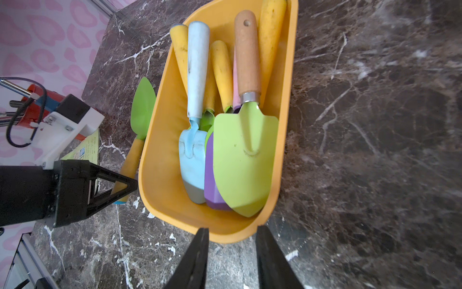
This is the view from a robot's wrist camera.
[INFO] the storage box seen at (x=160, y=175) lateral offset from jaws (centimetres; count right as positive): -8.9
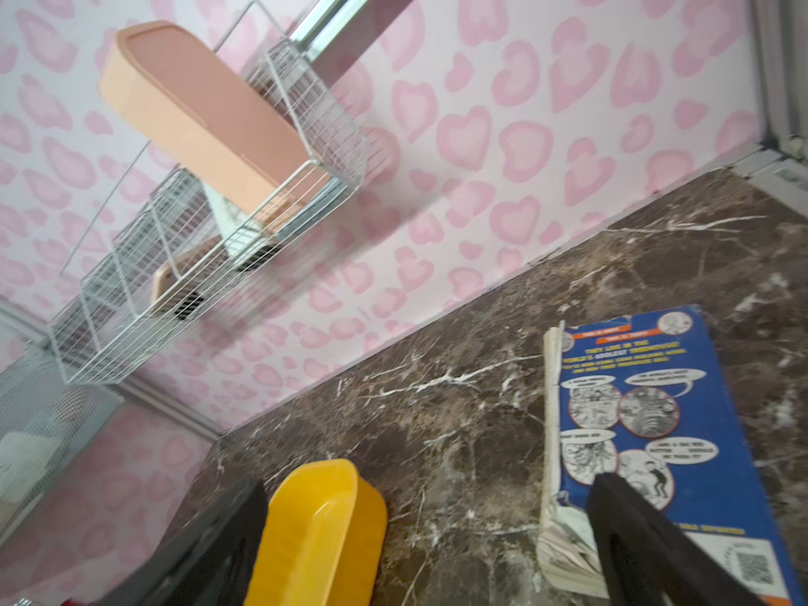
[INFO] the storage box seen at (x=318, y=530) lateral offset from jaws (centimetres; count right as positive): -13.0
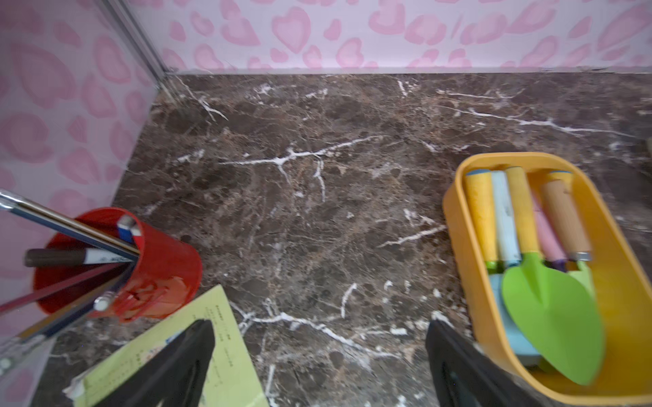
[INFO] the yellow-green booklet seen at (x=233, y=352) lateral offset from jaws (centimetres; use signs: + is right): -10.0
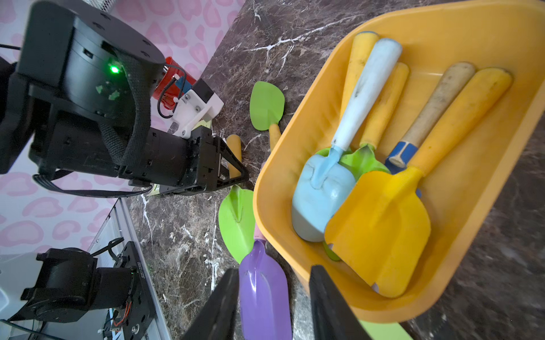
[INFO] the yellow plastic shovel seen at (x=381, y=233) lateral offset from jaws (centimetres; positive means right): 8.9
